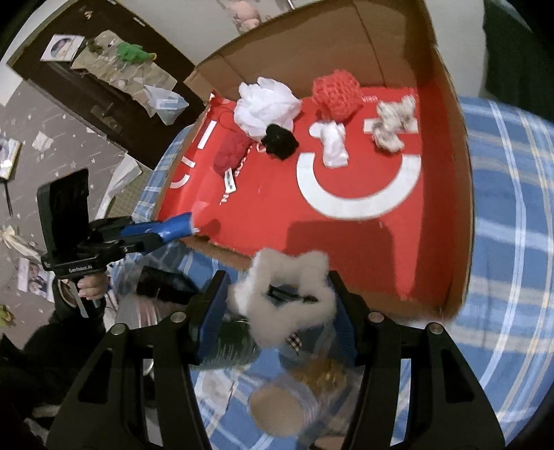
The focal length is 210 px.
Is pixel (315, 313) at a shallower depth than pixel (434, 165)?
Yes
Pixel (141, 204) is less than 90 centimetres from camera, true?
Yes
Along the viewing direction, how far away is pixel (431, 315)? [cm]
~9.3 centimetres
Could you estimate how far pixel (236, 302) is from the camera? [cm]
~10.6 centimetres
